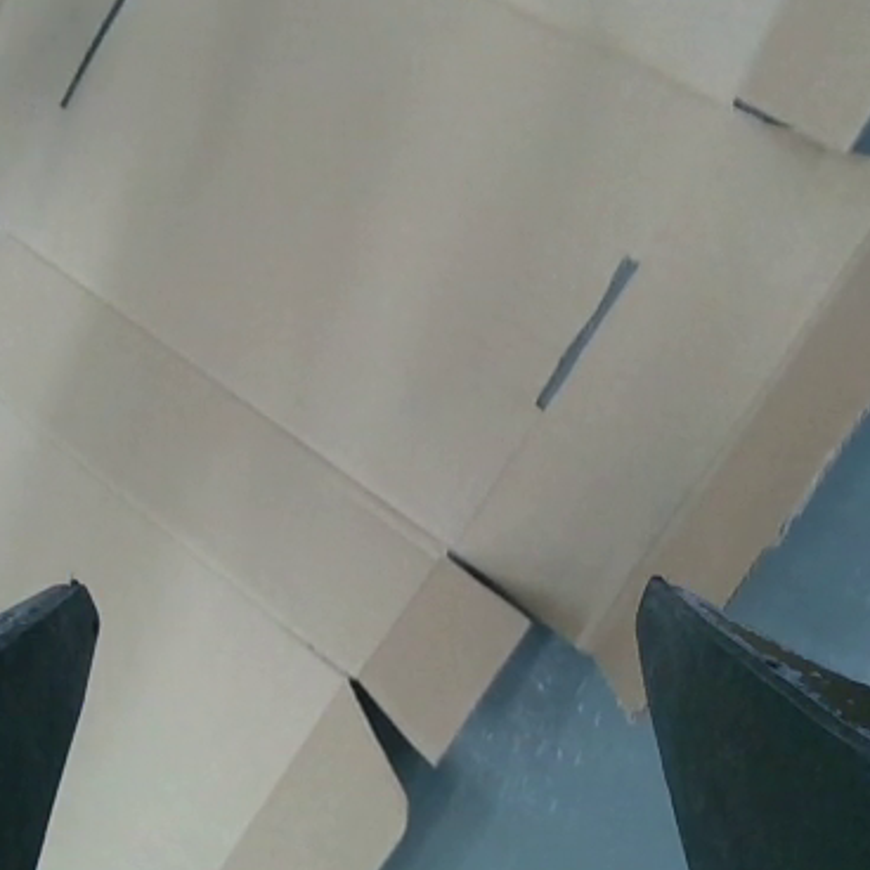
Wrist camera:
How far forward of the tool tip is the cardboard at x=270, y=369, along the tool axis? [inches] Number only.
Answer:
7.4
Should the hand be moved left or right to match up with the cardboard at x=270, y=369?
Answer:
left
